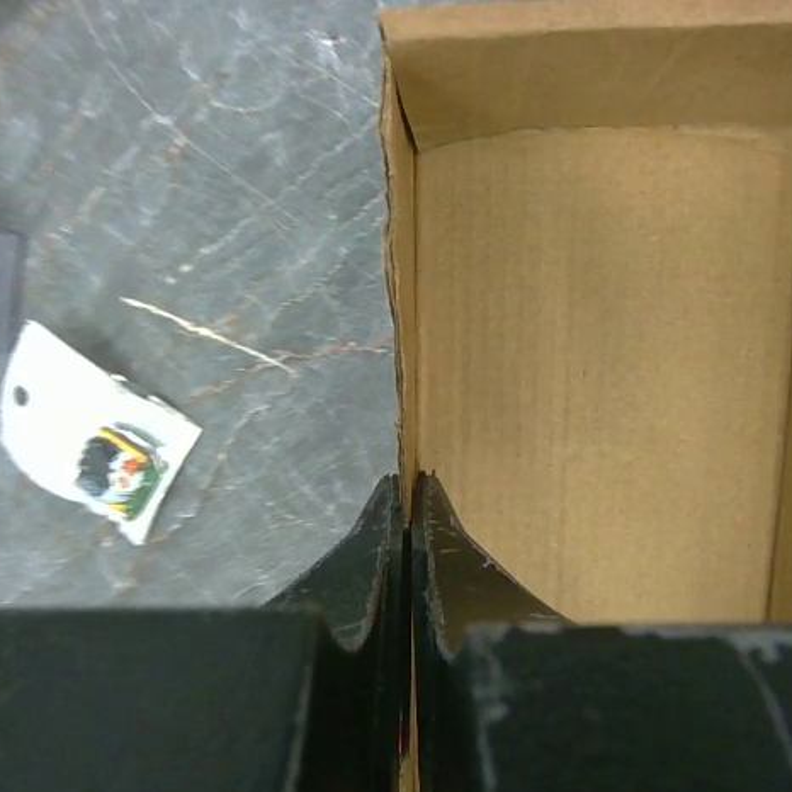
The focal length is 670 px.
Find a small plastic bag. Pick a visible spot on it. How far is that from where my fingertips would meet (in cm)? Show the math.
Where the fingertips would meet: pixel (407, 496), depth ≈ 14.9 cm
Small plastic bag: pixel (99, 442), depth ≈ 21.6 cm
Ahead = object depth - fingertip depth = 21.6 - 14.9 = 6.7 cm
Right of the fingertips ≈ -10.1 cm
Down from the fingertips ≈ -0.9 cm
Total distance = sqrt(ahead^2 + right^2 + down^2) = sqrt(6.7^2 + (-10.1)^2 + (-0.9)^2) = 12.2 cm
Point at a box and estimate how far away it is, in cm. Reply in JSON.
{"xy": [670, 237], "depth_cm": 14.3}
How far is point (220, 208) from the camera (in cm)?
20.0
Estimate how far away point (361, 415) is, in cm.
19.3
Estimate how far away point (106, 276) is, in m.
0.220
